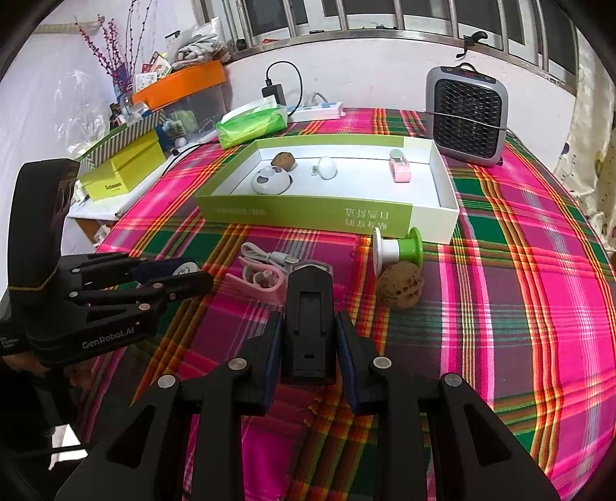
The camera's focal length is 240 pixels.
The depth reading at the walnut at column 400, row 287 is 12.7 cm.
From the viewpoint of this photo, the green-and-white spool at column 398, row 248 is 14.5 cm away.
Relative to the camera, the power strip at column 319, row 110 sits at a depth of 43.0 cm.
